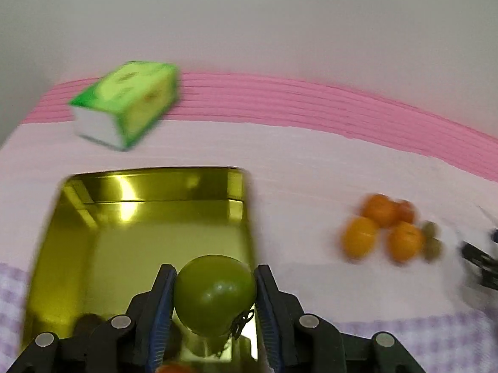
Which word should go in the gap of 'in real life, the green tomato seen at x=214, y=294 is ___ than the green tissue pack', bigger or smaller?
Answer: smaller
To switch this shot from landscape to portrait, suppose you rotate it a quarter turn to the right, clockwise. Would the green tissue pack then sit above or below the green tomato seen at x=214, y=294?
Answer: above
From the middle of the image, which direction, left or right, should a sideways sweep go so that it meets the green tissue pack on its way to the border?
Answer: left
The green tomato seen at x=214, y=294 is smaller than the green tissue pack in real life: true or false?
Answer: true
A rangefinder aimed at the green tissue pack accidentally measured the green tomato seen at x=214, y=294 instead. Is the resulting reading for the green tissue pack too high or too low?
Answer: too low
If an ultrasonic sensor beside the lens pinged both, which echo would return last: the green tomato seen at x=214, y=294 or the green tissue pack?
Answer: the green tissue pack
